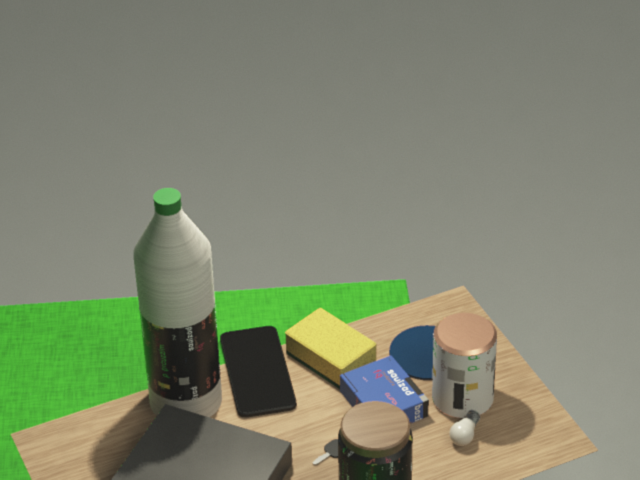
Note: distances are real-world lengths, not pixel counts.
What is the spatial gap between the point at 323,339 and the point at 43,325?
0.37 metres

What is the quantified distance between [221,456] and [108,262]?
1.63 metres

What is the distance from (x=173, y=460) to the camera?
80.18 inches

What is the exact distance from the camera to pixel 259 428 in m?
2.12

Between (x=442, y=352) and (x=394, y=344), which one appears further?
(x=394, y=344)

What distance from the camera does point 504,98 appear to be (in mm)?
4047

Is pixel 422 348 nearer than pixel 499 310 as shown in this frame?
Yes

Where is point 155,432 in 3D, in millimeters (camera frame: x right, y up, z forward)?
(-191, -223, 2072)

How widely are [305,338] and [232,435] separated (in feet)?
0.60

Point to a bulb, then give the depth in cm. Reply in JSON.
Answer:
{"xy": [464, 429], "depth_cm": 207.8}

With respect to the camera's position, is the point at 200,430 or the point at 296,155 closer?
the point at 200,430

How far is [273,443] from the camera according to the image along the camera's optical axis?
6.740ft

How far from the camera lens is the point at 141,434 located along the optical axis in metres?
2.12

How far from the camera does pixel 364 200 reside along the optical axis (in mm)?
3767

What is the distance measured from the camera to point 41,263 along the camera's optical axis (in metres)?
3.63

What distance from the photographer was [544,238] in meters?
3.66

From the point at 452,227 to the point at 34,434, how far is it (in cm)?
170.2

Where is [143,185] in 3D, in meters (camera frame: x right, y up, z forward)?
(-0.377, 0.117, 3.822)

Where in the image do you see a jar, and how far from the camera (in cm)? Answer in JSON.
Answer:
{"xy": [375, 443], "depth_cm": 190.5}
